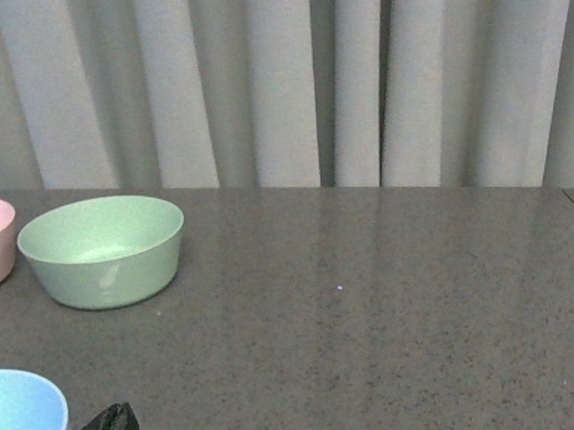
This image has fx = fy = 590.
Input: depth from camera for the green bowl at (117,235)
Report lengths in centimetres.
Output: 49.1 centimetres
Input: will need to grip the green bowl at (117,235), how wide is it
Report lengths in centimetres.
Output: 10.1 centimetres
